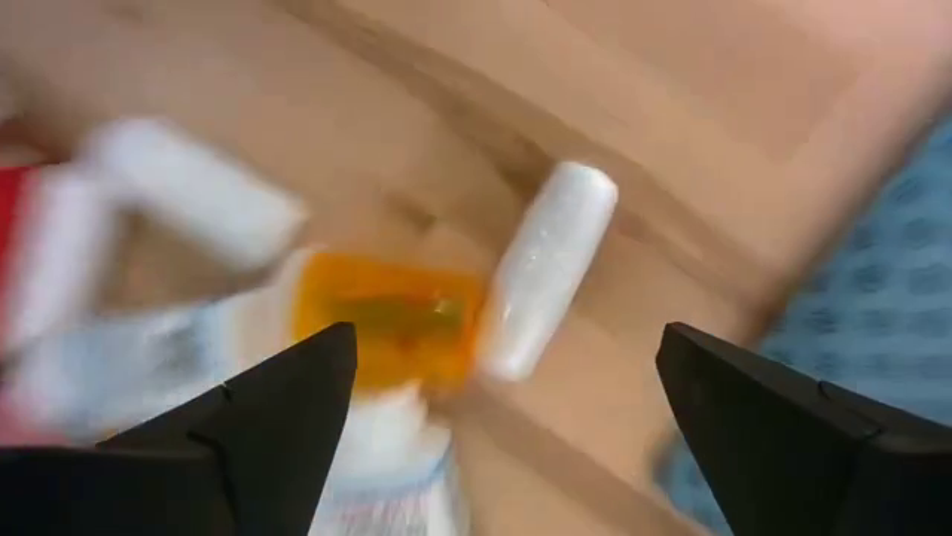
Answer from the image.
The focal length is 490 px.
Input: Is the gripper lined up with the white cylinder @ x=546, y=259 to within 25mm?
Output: Yep.
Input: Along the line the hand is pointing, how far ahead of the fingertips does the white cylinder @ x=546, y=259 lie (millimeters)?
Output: 60mm.
